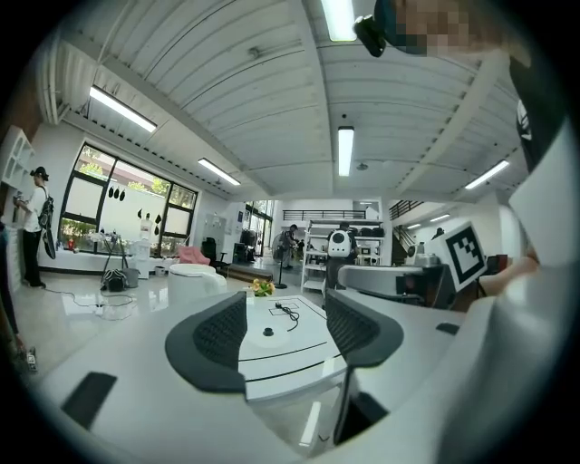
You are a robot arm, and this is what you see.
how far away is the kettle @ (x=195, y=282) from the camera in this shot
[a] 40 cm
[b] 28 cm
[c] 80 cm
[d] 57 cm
[b]
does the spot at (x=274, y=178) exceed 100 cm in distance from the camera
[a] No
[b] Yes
[b]
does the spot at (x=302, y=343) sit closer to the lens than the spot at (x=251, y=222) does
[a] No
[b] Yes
[b]
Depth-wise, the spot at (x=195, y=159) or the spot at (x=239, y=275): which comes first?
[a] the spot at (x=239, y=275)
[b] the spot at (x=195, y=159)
[b]
